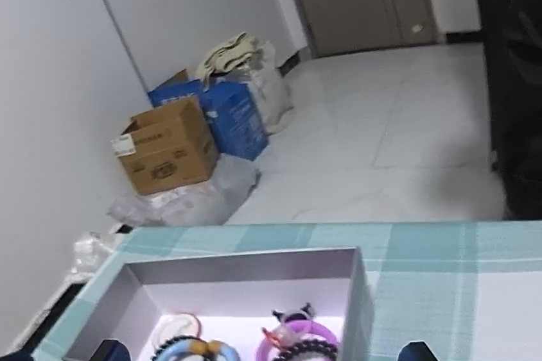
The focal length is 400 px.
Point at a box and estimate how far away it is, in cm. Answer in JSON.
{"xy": [164, 150], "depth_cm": 112.5}
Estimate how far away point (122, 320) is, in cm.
28.4
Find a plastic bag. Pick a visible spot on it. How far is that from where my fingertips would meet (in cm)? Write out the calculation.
Where the fingertips would meet: pixel (268, 347), depth ≈ 12.9 cm
Plastic bag: pixel (210, 202), depth ≈ 113.9 cm
Ahead = object depth - fingertip depth = 113.9 - 12.9 = 101.0 cm
Right of the fingertips ≈ -15.8 cm
Down from the fingertips ≈ -14.1 cm
Distance = sqrt(ahead^2 + right^2 + down^2) = sqrt(101.0^2 + (-15.8)^2 + (-14.1)^2) = 103.2 cm
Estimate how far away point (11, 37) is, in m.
0.843
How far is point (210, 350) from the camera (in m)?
0.265
